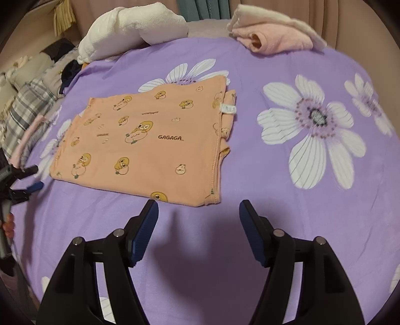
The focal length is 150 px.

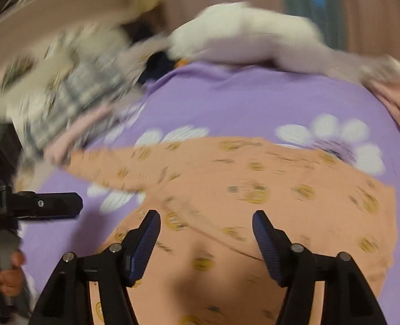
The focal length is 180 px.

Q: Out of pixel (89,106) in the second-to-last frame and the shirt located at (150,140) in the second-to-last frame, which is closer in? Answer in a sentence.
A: In the depth comparison of pixel (89,106) in the second-to-last frame and the shirt located at (150,140) in the second-to-last frame, the closer one is the shirt located at (150,140) in the second-to-last frame.
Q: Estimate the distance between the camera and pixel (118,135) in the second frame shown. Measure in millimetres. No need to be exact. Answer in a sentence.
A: The camera's distance to pixel (118,135) in the second frame shown comes out to 471 mm.
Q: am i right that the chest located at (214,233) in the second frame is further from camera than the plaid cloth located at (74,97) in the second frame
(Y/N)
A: N.
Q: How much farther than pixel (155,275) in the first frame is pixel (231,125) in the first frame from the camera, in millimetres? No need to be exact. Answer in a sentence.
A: Relative to the camera, pixel (231,125) in the first frame is deeper than pixel (155,275) in the first frame by 84 mm.
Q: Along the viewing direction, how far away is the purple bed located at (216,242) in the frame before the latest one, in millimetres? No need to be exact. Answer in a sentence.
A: The photo places the purple bed located at (216,242) in the frame before the latest one at a depth of 135 mm.
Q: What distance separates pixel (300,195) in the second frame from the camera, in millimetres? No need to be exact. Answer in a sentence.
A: Pixel (300,195) in the second frame is at a depth of 199 mm.
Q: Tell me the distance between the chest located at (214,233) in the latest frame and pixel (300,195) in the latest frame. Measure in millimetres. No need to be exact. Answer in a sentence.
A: The distance of the chest located at (214,233) in the latest frame from pixel (300,195) in the latest frame is about 123 mm.
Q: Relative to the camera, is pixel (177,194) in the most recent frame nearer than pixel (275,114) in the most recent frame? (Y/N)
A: Y.
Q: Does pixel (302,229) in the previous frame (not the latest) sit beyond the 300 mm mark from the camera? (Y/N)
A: N.
